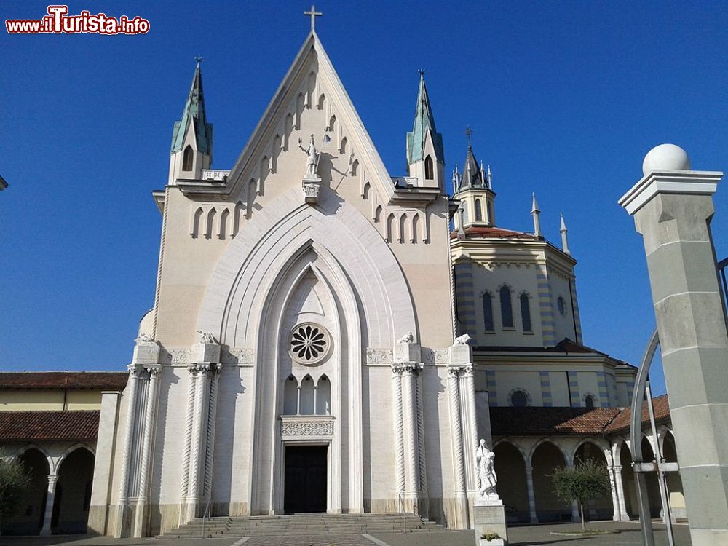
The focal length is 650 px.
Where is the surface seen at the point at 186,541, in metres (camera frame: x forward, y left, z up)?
(20.34, 5.58, -8.41)

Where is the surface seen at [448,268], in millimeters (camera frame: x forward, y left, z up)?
(27359, -3545, 199)

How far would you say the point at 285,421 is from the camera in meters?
25.1

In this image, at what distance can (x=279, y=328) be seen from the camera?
26.1 m

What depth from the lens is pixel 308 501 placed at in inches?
974

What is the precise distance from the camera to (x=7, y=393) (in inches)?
1265

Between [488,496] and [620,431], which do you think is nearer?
[488,496]

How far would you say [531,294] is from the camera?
3800 cm

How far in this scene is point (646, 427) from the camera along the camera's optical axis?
26609 millimetres

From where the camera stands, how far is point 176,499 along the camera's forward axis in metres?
23.1

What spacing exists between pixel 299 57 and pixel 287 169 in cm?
540

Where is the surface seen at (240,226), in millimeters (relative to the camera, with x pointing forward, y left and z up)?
(27031, 5140, 1956)

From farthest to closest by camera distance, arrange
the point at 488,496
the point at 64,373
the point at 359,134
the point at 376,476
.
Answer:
the point at 64,373 → the point at 359,134 → the point at 376,476 → the point at 488,496

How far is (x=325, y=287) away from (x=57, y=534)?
604 inches

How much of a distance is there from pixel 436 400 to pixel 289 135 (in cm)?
1300

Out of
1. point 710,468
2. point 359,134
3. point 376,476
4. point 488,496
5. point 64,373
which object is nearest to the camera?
point 710,468

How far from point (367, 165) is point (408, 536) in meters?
15.2

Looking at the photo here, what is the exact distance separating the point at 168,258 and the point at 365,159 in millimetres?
9356

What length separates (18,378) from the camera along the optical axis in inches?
1303

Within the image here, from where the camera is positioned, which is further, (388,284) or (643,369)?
(388,284)

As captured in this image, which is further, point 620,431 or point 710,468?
point 620,431

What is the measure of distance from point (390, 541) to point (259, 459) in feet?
24.1

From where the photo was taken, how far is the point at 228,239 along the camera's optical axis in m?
26.8
